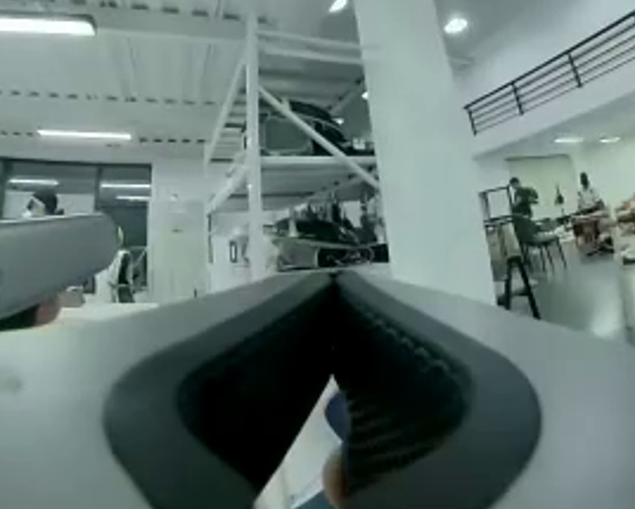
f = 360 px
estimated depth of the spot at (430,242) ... 1093 mm
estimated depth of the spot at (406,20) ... 1074 mm
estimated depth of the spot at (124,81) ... 3365 mm
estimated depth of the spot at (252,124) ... 1127 mm
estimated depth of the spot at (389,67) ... 1100 mm
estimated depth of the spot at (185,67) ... 3150 mm
